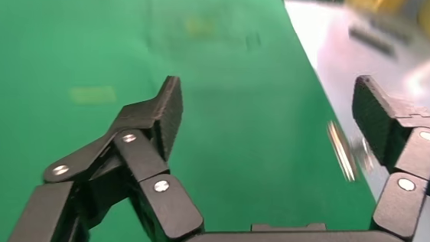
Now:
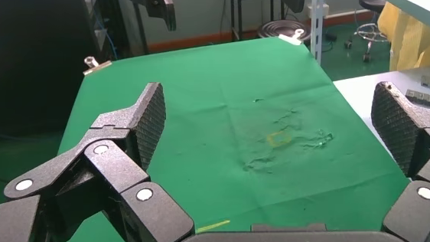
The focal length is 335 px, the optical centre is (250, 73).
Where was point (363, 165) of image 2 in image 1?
[283, 72]
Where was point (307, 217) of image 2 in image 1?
[204, 105]
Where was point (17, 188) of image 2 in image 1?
on the gripper
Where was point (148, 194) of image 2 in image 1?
on the gripper
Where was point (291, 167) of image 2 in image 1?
[203, 56]
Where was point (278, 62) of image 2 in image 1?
out of view
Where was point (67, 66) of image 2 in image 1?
out of view
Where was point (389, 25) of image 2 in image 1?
out of view
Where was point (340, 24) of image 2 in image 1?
out of view
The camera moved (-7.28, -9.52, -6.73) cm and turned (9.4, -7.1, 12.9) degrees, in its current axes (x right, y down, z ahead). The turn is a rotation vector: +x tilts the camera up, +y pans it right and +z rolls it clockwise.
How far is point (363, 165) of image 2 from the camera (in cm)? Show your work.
In image 1: (283, 72)
Lens distortion: small
Without the rotation = (283, 72) rotated by (-9.4, 7.1, -12.9) degrees = (331, 115)
Shift in y = 115 - 165 = -50 px
Pixels from centre = 115 - 73 = 42 px
Depth = (focal length * move down - pixels from centre * move ahead) / shift = (335 * (-9.52) - 42 * (-6.73)) / (-50) = (-3189.2 - (-282.66)) / (-50) = -2906.54 / (-50) = 58.1 cm
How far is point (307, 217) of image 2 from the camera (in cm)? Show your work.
In image 1: (204, 105)
Lens distortion: small
Without the rotation = (204, 105) rotated by (-9.4, 7.1, -12.9) degrees = (260, 166)
Shift in y = 166 - 217 = -51 px
Pixels from centre = 166 - 73 = 93 px
Depth = (focal length * move down - pixels from centre * move ahead) / shift = (335 * (-9.52) - 93 * (-6.73)) / (-51) = (-3189.2 - (-625.89)) / (-51) = -2563.31 / (-51) = 50.3 cm
